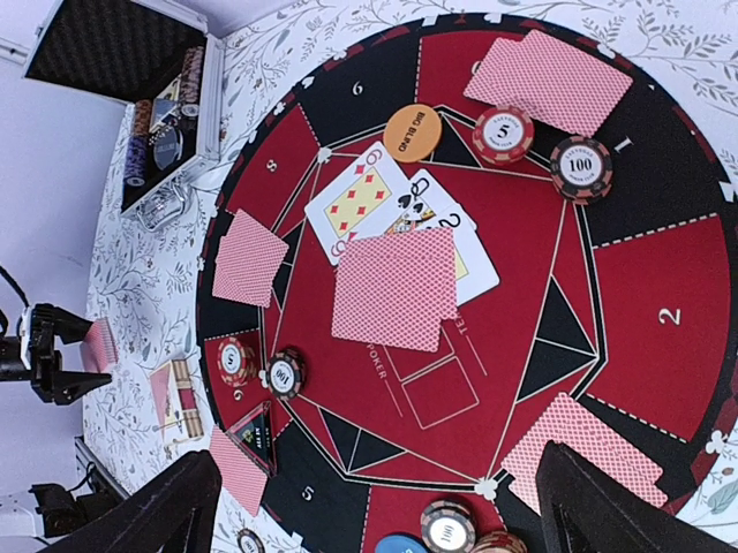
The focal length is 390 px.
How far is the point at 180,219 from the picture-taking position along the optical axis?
0.45 m

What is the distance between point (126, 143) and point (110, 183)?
81 millimetres

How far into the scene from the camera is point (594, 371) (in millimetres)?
204

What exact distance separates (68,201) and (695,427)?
0.93m

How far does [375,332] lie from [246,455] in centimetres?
18.2

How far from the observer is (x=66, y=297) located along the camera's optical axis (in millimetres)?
620

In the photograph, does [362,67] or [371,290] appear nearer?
[371,290]

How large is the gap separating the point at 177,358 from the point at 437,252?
1.089 ft

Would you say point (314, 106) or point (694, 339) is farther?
point (314, 106)

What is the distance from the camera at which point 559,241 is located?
225 millimetres

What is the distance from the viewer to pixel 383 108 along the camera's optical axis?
30.5 centimetres

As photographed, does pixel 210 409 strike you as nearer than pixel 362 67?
No

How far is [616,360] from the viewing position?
0.20 meters

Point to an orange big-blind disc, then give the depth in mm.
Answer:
(413,130), 282 mm

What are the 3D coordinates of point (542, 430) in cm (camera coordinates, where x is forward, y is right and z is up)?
(21.4, 10.5, -9.6)

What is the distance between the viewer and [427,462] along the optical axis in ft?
0.82

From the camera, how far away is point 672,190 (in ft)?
0.62

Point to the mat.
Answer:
(398, 288)

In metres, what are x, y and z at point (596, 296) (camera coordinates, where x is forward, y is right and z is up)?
(0.209, 0.134, -0.013)
